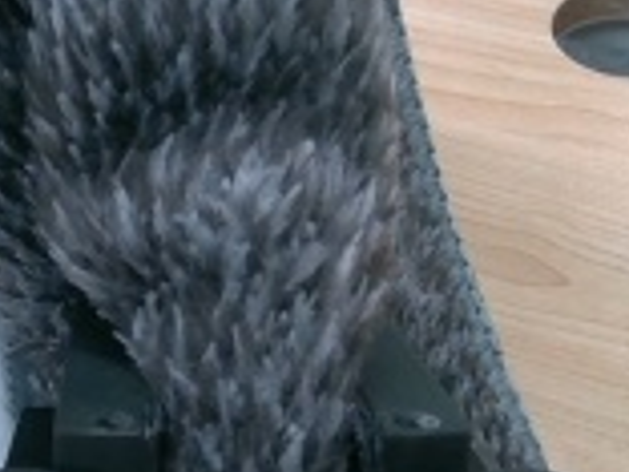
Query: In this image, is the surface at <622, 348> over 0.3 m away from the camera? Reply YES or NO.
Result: NO
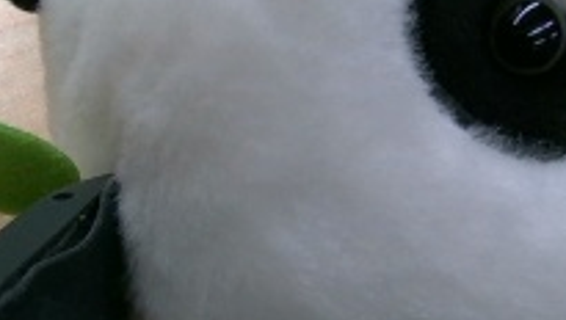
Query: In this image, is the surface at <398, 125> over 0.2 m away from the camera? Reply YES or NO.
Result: NO
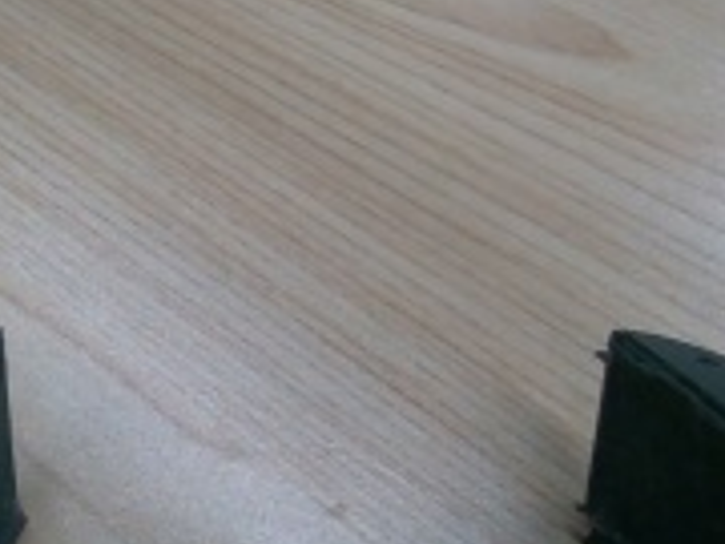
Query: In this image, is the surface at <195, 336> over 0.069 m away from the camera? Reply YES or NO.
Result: YES
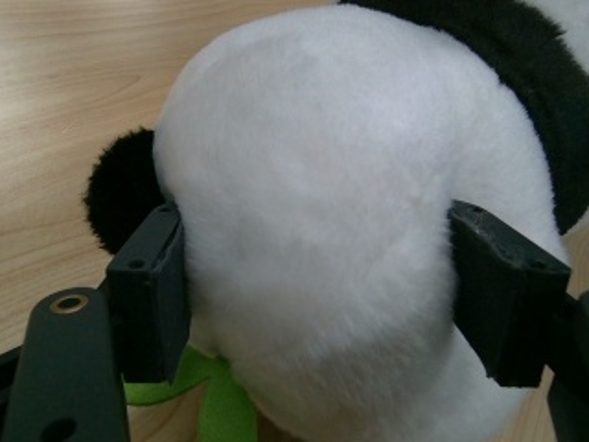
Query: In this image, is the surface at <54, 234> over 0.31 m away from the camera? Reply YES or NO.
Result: NO
